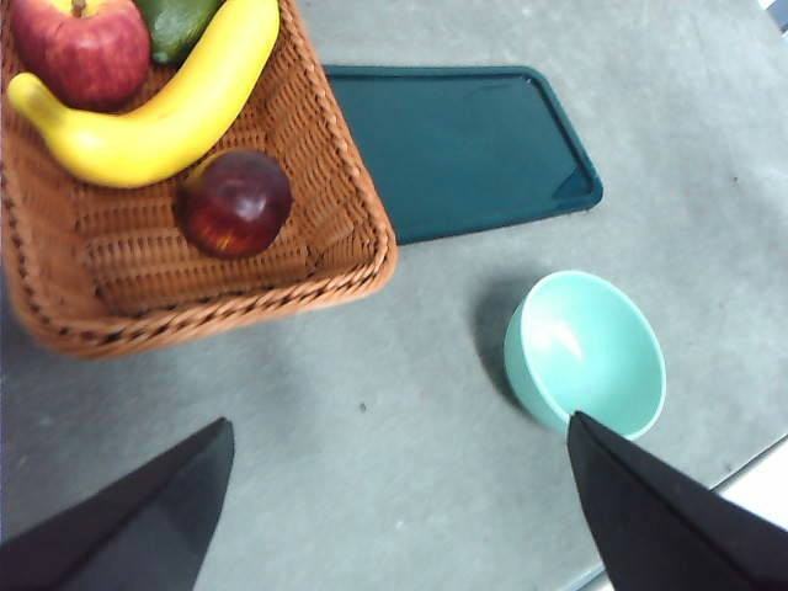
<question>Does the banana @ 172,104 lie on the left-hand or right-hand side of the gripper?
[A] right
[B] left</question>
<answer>B</answer>
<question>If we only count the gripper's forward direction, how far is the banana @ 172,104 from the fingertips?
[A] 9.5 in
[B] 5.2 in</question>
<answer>A</answer>
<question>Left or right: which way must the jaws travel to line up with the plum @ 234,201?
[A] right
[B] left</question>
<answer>B</answer>
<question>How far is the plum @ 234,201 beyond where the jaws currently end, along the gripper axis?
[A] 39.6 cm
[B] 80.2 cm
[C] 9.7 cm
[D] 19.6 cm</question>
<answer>D</answer>
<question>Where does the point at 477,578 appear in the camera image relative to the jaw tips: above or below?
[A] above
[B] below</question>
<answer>B</answer>
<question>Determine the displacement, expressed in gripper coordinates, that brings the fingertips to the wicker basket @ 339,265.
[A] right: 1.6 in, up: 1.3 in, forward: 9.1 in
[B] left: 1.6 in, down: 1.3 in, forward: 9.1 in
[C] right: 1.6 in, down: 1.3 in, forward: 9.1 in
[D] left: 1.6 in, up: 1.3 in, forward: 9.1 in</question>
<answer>B</answer>
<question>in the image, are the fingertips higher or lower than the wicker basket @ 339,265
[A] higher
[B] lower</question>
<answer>B</answer>
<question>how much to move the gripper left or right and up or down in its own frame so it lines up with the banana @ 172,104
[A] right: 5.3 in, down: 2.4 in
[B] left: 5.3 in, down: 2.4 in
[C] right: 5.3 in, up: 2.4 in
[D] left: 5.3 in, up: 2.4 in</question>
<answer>D</answer>
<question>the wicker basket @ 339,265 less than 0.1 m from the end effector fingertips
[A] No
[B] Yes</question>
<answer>A</answer>
